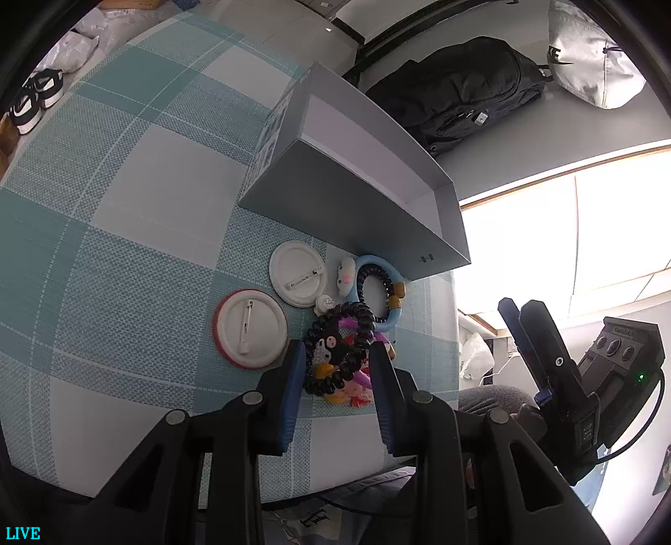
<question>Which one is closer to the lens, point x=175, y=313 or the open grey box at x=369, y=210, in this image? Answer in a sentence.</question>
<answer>Measured from the camera, the closer of point x=175, y=313 and the open grey box at x=369, y=210 is point x=175, y=313.</answer>
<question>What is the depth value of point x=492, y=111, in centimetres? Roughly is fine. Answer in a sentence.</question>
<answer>The distance from the camera to point x=492, y=111 is 35 centimeters.</answer>
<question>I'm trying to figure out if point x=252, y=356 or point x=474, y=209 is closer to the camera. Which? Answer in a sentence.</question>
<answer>Out of point x=252, y=356 and point x=474, y=209, closest to the camera is point x=252, y=356.</answer>
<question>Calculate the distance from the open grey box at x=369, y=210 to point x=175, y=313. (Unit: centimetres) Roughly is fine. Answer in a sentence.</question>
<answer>Taking depth into account, the open grey box at x=369, y=210 and point x=175, y=313 are 11 centimeters apart.</answer>
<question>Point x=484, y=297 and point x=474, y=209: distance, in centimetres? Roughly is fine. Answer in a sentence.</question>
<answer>As the crow flies, point x=484, y=297 to point x=474, y=209 is 58 centimeters.</answer>
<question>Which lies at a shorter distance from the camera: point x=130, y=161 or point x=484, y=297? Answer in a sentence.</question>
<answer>Of point x=130, y=161 and point x=484, y=297, the one in front from the camera's view is point x=130, y=161.</answer>
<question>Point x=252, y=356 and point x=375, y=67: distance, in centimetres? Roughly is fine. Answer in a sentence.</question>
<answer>A straight line from point x=252, y=356 to point x=375, y=67 would be 146 centimeters long.</answer>
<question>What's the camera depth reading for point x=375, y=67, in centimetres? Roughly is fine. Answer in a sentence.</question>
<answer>The scene depth at point x=375, y=67 is 96 centimeters.</answer>
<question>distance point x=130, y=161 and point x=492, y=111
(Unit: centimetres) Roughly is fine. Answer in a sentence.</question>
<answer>Measured in 3D, the distance from point x=130, y=161 to point x=492, y=111 is 56 centimeters.</answer>
